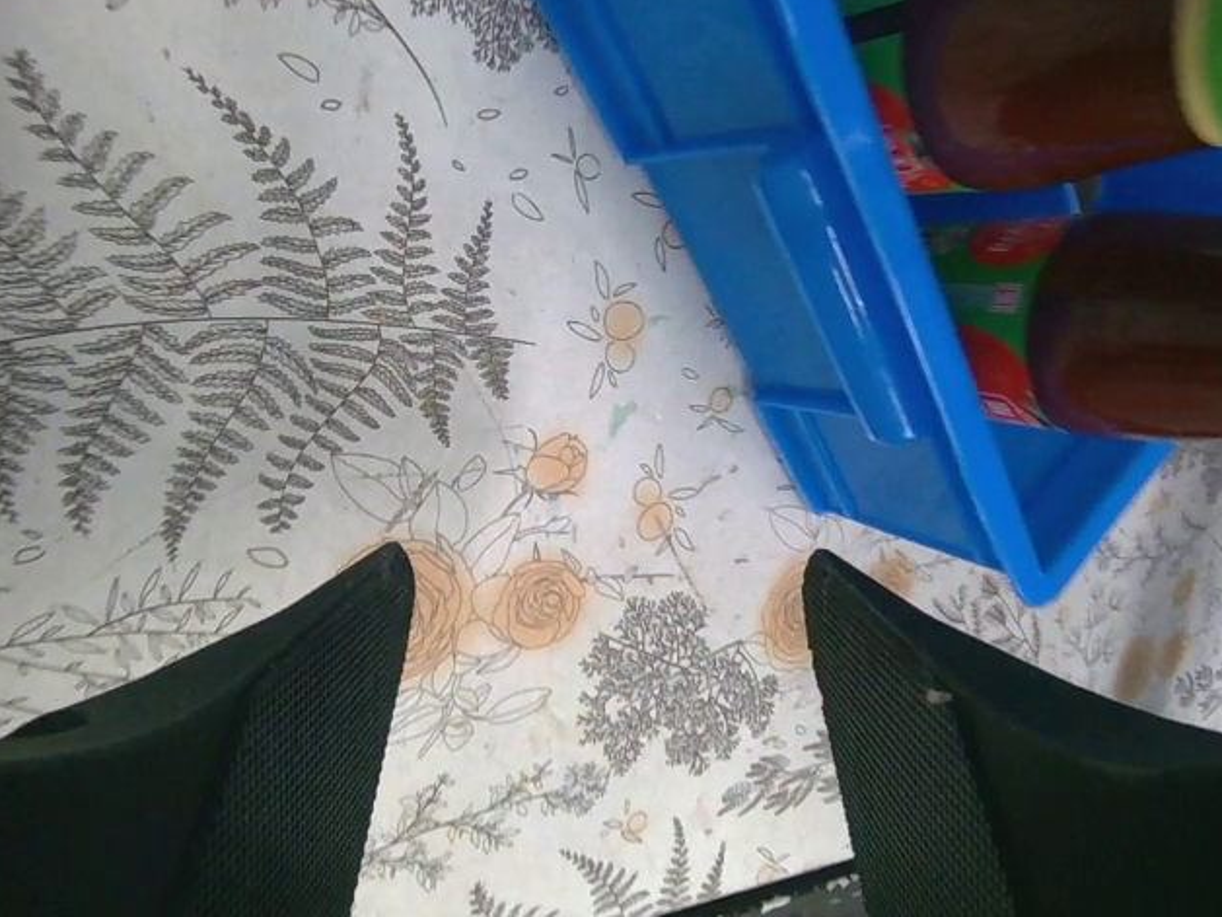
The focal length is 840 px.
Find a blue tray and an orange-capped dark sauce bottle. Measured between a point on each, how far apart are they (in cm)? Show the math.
Blue tray: pixel (713, 61), depth ≈ 17.0 cm
Orange-capped dark sauce bottle: pixel (1154, 324), depth ≈ 16.8 cm
Difference across the image ≈ 10.4 cm
Depth difference = 17.0 − 16.8 = 0.2 cm
Straight-line distance = √(difference across the image² + depth difference²) = √(10.4² + 0.2²) = 10.4 cm
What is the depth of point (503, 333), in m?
0.214
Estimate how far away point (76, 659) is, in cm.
17.7
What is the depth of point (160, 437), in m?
0.177
